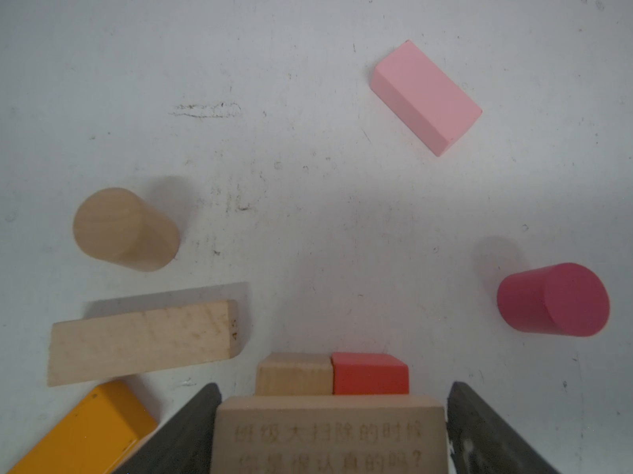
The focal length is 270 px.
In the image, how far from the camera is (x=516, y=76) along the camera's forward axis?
173 mm

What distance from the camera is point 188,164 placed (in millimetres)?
155

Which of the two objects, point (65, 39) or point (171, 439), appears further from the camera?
point (65, 39)

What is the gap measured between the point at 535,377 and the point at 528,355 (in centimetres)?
1.0

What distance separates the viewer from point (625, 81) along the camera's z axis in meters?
0.17

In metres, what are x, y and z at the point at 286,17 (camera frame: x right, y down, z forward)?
(-0.019, -0.137, 0.185)

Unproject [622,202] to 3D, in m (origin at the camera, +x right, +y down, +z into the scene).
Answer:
(0.181, -0.020, 0.148)

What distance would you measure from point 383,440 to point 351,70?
0.18m

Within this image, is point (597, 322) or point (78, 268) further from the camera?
point (78, 268)

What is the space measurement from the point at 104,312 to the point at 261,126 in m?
0.12

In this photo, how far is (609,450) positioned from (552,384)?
1.48 inches

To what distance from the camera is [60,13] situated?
0.608 feet

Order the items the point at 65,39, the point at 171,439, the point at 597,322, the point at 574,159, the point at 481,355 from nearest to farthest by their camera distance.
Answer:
1. the point at 171,439
2. the point at 597,322
3. the point at 481,355
4. the point at 574,159
5. the point at 65,39

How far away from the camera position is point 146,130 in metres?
0.16

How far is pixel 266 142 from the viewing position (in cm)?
15.9

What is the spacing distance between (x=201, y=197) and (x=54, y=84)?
0.376 ft

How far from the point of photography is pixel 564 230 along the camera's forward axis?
0.14m

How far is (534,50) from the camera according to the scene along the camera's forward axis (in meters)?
0.18

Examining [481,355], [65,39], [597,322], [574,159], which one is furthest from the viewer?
[65,39]

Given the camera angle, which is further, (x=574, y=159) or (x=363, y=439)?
(x=574, y=159)

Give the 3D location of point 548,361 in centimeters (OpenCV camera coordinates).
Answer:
(11.7, 5.9, 12.5)

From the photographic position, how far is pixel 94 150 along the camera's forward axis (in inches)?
6.23

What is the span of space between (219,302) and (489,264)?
0.14m
